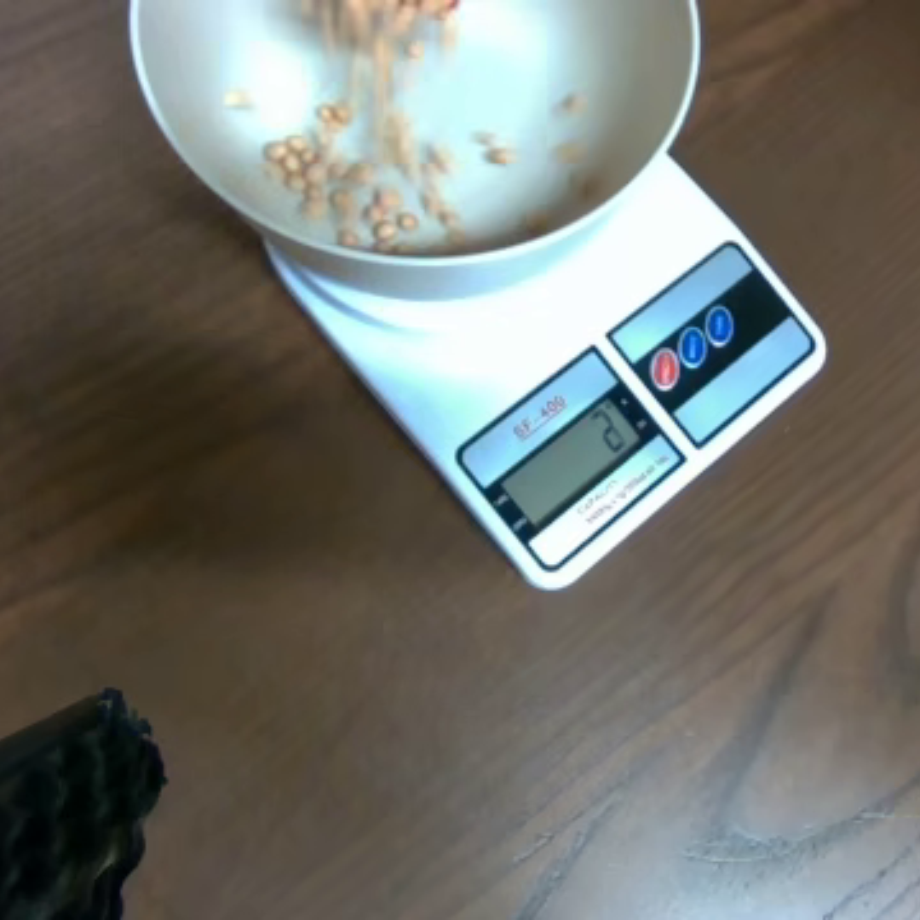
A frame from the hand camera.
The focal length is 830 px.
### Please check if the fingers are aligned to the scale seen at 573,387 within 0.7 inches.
No

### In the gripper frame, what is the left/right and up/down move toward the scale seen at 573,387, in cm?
Right by 0.8 centimetres and down by 3.8 centimetres

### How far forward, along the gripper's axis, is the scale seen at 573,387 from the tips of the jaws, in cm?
21.7 centimetres

